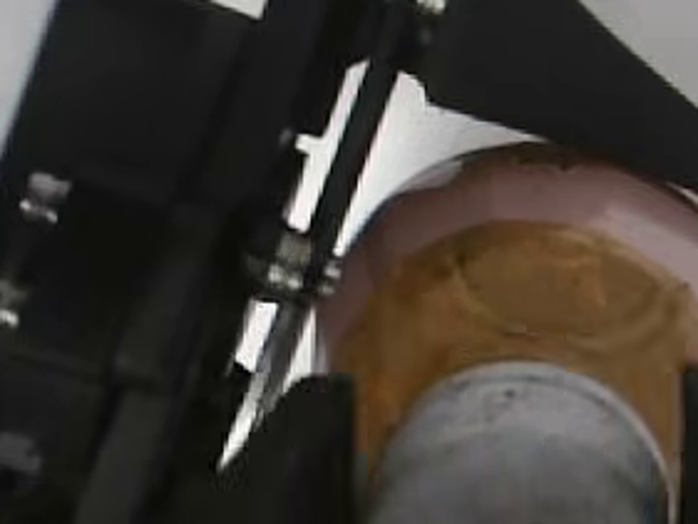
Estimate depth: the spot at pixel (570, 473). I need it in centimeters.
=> about 10.3 centimeters
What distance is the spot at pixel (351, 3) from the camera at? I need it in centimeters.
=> about 15.2 centimeters
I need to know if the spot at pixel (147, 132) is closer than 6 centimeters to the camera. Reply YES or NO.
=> NO
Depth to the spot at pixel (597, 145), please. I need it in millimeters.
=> about 154 millimeters
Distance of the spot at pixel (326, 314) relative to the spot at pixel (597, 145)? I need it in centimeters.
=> about 4.1 centimeters
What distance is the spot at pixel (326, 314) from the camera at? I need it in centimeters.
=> about 15.9 centimeters
